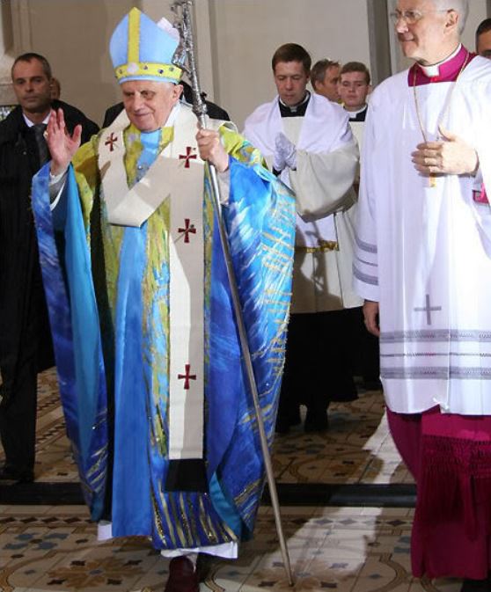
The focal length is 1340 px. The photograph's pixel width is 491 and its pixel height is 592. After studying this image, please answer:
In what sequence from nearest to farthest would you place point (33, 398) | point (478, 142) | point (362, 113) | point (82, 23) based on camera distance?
point (478, 142)
point (33, 398)
point (362, 113)
point (82, 23)

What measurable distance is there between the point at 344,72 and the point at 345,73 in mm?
41

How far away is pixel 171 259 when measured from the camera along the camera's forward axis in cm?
479

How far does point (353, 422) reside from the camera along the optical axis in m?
7.18

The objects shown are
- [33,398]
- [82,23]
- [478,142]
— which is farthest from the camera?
[82,23]

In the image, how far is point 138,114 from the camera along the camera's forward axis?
473cm

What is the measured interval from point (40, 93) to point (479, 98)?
104 inches

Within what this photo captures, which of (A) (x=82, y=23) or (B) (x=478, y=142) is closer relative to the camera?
(B) (x=478, y=142)

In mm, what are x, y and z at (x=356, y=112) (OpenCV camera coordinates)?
(697, -1152, 8359)

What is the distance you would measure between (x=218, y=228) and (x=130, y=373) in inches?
24.1

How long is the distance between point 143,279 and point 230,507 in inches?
34.3

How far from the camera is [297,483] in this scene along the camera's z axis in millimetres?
5953

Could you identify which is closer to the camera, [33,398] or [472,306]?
[472,306]

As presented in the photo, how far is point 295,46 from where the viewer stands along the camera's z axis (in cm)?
689

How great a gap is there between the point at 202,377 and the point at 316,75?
4694 millimetres

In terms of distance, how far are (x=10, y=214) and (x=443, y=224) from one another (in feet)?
8.63

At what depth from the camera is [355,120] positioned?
8.23m

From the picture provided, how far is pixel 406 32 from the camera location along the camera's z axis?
426 centimetres

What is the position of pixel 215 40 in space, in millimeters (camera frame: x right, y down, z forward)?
(-251, -2119, 11047)

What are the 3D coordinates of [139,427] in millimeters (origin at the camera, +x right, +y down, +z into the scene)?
(-381, 474, 4797)

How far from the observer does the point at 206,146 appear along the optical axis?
4402 mm

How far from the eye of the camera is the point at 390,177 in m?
4.43
